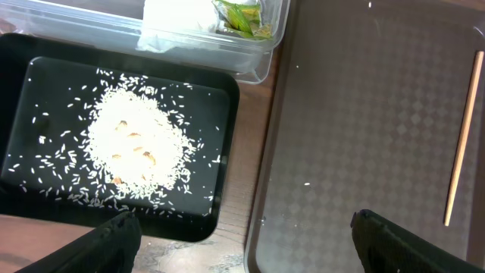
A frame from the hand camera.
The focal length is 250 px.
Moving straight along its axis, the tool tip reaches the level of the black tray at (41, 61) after 23.9 centimeters.
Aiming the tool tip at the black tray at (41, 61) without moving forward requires 25.0 centimeters to the left and 2.3 centimeters up.
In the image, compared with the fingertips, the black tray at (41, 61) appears higher.
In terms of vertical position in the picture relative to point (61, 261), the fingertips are further up.
